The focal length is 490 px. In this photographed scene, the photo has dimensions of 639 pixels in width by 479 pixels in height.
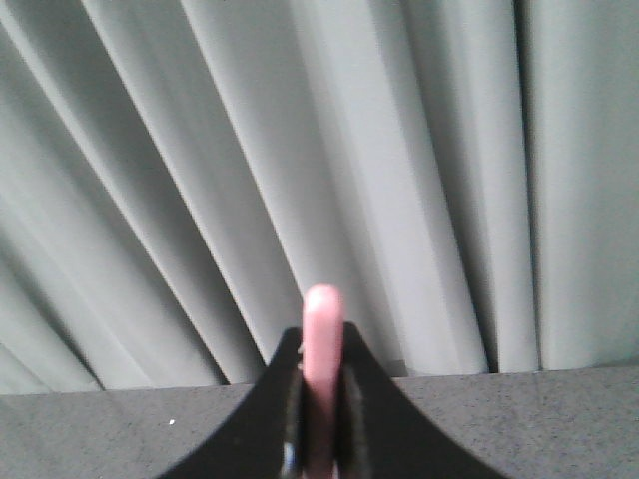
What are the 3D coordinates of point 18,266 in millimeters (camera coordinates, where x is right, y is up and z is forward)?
(-392, -51, 653)

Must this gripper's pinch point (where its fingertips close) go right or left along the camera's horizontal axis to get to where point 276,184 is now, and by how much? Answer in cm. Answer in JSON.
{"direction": "left", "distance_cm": 4.2}

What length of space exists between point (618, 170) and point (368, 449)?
0.435 m

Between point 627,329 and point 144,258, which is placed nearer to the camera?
point 627,329

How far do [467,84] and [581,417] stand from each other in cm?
32.7

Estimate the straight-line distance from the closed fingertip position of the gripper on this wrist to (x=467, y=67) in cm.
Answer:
33.5

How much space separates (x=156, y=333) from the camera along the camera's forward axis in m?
0.633

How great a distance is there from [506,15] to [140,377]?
627mm

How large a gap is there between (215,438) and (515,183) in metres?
0.409

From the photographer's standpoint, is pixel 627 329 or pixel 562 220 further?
pixel 627 329

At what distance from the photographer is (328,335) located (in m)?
0.089

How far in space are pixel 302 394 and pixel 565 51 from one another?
36.4 cm

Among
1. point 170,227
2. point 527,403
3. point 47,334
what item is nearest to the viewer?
point 527,403

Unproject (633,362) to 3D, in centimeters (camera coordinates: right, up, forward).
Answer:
(32.7, -13.9, 51.1)

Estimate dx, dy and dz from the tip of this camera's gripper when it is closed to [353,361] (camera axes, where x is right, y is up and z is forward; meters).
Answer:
(0.004, 0.007, -0.024)

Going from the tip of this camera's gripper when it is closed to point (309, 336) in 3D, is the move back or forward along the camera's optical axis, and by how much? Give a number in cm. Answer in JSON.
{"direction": "back", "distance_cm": 2.6}

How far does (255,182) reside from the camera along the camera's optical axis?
51.6 cm

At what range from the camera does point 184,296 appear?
23.31 inches

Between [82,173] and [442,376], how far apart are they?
457 millimetres

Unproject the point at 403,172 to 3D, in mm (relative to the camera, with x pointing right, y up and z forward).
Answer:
(78, 50, 440)

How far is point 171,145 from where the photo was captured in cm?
47.9

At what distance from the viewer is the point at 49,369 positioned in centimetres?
72.3

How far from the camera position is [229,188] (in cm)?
51.8

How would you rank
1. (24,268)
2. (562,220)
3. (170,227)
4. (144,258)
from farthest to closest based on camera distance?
1. (24,268)
2. (144,258)
3. (170,227)
4. (562,220)

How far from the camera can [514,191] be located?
17.00 inches

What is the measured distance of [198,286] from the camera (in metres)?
0.592

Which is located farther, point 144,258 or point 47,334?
point 47,334
